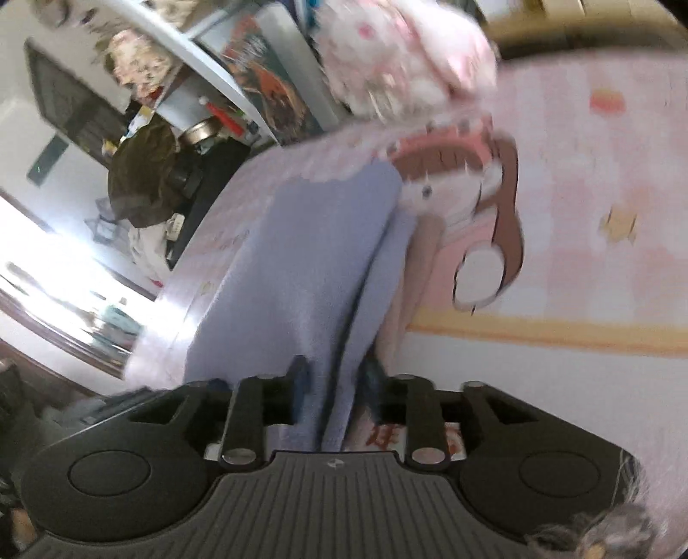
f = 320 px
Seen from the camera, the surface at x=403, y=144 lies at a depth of 31.1 cm.
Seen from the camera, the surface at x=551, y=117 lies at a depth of 19.5 cm.
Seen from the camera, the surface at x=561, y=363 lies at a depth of 12.4 cm.
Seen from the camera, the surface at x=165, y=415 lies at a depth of 7.3 cm.
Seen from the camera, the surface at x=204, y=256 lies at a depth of 54.5 cm.
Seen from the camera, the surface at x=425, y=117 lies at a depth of 31.1 cm.
